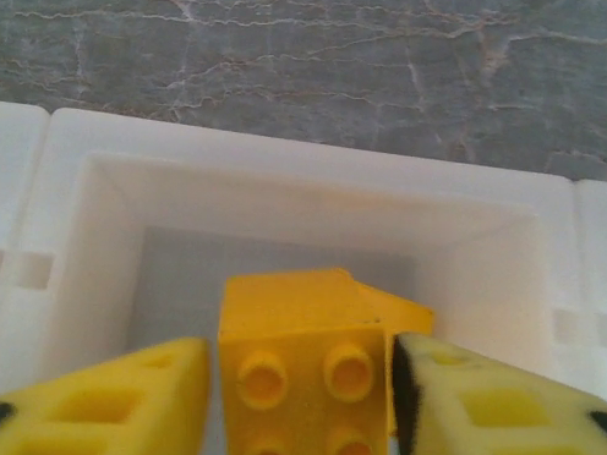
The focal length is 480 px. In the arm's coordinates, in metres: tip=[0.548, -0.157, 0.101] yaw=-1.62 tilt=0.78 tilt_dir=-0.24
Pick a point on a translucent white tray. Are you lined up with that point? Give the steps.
Translucent white tray: at (63, 152)
Where the gripper would land, going straight down: (295, 361)
Offset right in the image ≈ -0.049 m
Offset up in the image ≈ 0.042 m
Image right, in the arm's axes = (cos(yaw), sin(yaw)) = (cos(-1.62), sin(-1.62)) = (-0.049, -0.999)
Image up, in the arm's axes = (-sin(yaw), cos(yaw)) = (0.999, -0.049)
Move = offset right × image right + offset up × image up = -0.049 × (-0.049, -0.999) + 0.042 × (0.999, -0.049) = (0.044, 0.047) m
Goal = tip + move = (0.548, -0.157) + (0.044, 0.047) = (0.592, -0.110) m
Distance to move = √(0.044² + 0.047²) = 0.064 m
Lined up (within 0.02 m)? 0.064 ≥ 0.02, so no
